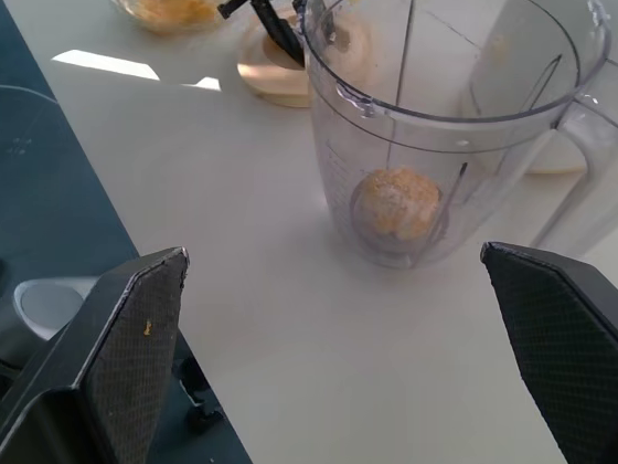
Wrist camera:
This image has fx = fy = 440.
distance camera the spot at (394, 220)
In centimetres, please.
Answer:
~26cm
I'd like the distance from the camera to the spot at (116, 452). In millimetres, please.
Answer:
~60mm
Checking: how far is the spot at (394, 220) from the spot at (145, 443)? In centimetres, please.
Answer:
~20cm
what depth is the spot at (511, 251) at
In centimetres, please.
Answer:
~9cm
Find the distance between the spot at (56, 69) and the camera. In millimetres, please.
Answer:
~437mm
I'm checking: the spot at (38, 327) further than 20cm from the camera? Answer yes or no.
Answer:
yes
